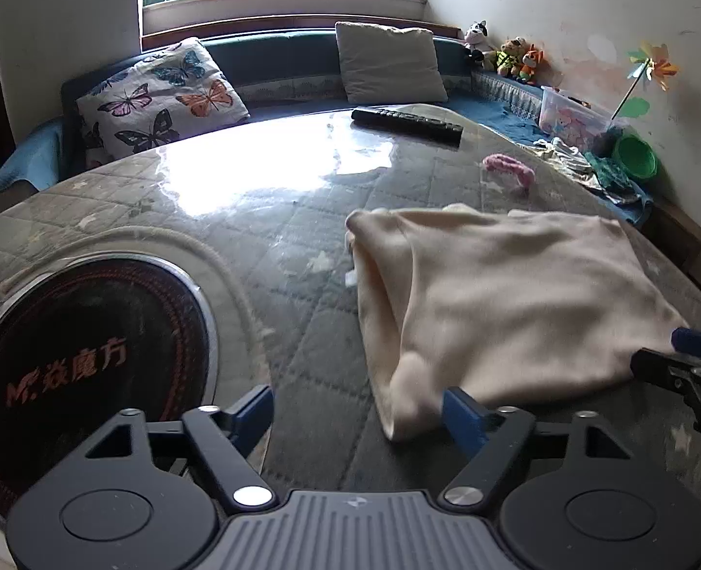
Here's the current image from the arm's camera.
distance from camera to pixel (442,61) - 1.86 meters
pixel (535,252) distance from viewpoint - 0.26 meters
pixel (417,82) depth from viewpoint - 1.75 meters
